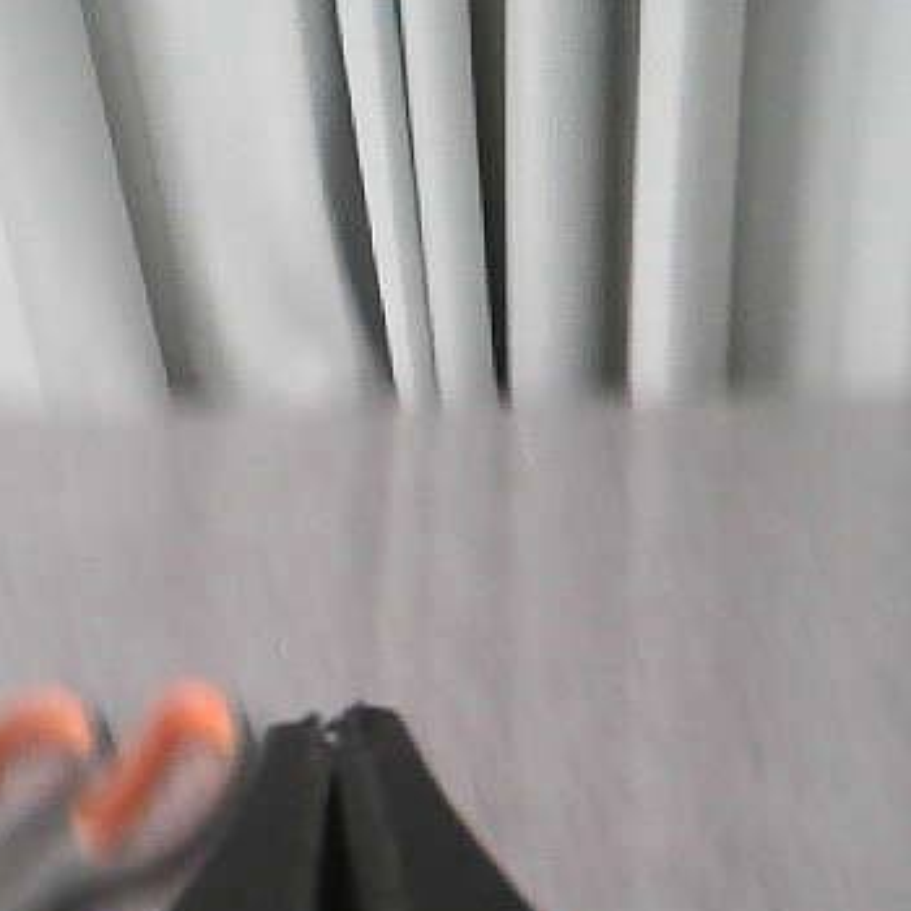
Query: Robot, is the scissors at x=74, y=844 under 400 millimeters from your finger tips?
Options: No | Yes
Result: Yes
